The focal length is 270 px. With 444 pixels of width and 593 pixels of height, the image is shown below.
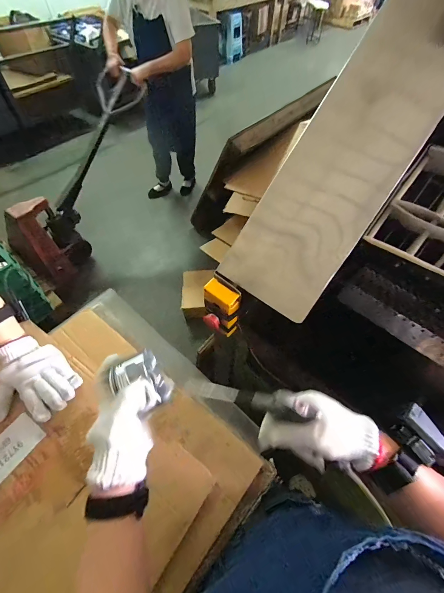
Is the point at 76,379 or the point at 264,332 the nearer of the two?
the point at 76,379

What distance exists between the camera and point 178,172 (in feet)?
7.441

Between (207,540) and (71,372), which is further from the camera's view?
(71,372)

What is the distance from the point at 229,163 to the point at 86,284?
3.718ft

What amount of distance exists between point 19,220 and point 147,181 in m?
1.058

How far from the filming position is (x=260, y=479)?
0.472 m

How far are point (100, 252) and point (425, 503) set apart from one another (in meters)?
1.901

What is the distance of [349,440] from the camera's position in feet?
1.029

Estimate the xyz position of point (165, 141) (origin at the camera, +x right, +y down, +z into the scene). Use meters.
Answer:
(-0.421, -1.145, 2.033)

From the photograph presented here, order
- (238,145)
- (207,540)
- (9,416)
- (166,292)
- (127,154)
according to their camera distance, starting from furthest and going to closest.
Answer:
(127,154) > (166,292) > (238,145) > (9,416) > (207,540)

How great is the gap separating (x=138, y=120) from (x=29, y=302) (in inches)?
54.71

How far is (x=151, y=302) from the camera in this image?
155.9 centimetres

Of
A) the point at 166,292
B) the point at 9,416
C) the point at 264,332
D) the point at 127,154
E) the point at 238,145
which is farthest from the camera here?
the point at 127,154

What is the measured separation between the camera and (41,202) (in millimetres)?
1521

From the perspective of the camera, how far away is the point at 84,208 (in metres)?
1.732

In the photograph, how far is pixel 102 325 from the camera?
0.644m

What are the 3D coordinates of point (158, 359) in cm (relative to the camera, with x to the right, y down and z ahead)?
(-13.8, 13.7, 59.6)

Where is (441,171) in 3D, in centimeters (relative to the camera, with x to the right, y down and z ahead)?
(47.1, -26.8, 58.9)

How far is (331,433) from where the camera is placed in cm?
31.9

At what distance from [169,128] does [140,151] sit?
0.879 ft

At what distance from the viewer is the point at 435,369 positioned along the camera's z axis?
2.699ft

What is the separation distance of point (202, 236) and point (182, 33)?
1087mm

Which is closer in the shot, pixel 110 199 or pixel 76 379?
pixel 76 379
